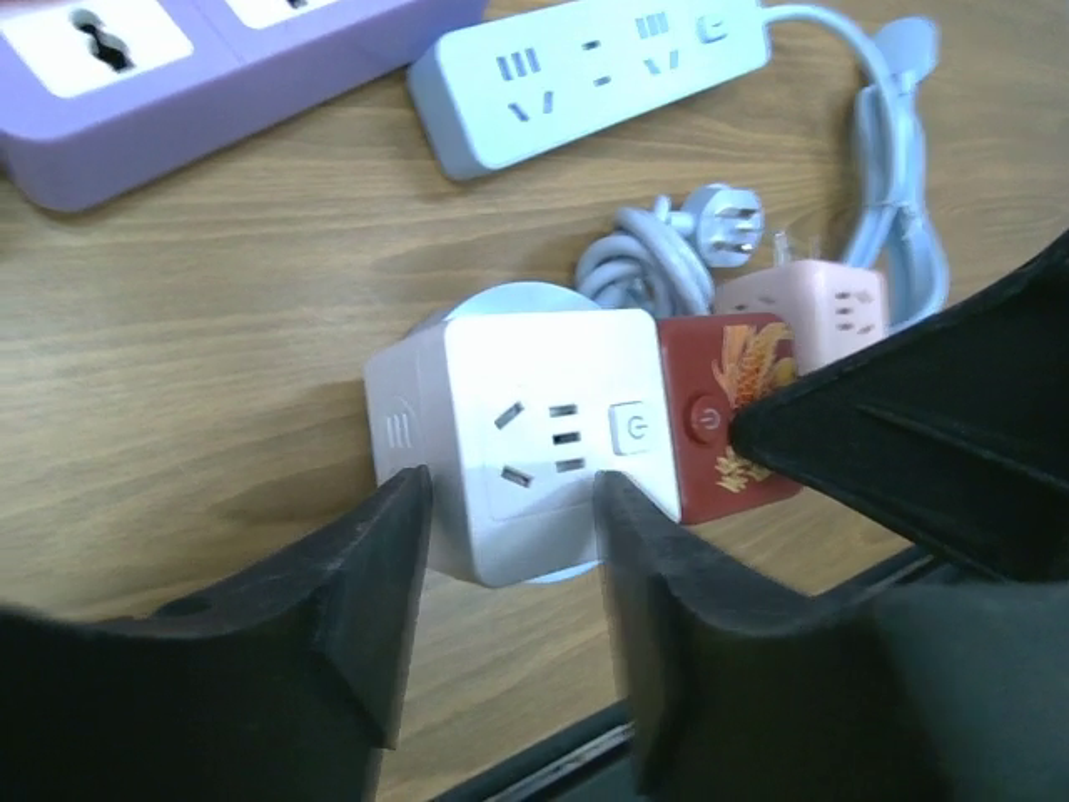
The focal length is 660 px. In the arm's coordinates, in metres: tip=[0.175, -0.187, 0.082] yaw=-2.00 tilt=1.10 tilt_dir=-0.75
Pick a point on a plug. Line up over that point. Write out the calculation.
Plug: at (518, 405)
Spot straight below the gripper: (513, 481)
Error right in the picture ≈ -0.003 m
Error up in the picture ≈ 0.016 m
Picture right, in the arm's axes = (cos(yaw), sin(yaw)) = (cos(-2.00), sin(-2.00)) = (-0.416, -0.909)
Picture up, in the arm's axes = (-sin(yaw), cos(yaw)) = (0.909, -0.416)
Move = error right × picture right + error up × picture up = -0.003 × (-0.416, -0.909) + 0.016 × (0.909, -0.416) = (0.016, -0.004) m
Goal = tip + move = (0.175, -0.187) + (0.016, -0.004) = (0.191, -0.191) m
Distance to move = √(0.016² + (-0.004)²) = 0.016 m
Lined up already (within 0.02 m)? 0.016 < 0.02, so yes
